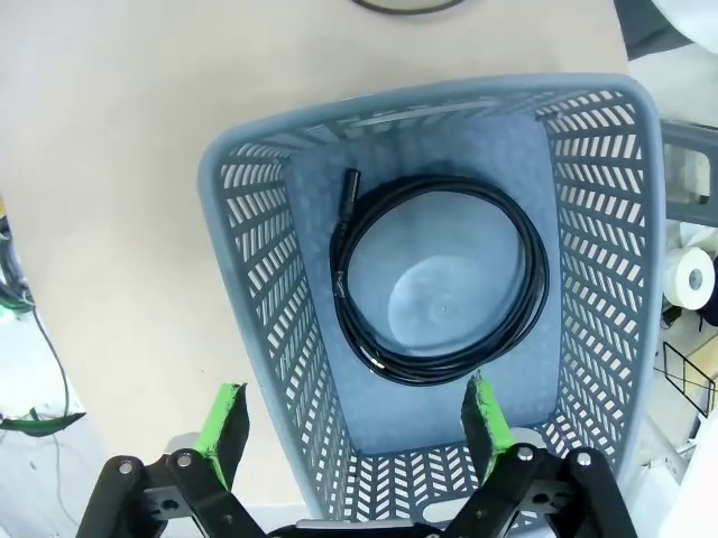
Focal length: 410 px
the spot at (292,160) vs the spot at (670,238) nearer - The spot at (292,160).
camera proximity the spot at (618,373) vs the spot at (315,344) - The spot at (618,373).
Distance (the spot at (523,377), the spot at (315,344)) - 187mm.
sensor-to-spot at (316,225) distance - 296mm.
point-to-point distance the spot at (292,160)–the spot at (604,258) - 224mm.
camera range to the spot at (604,258) - 229mm.
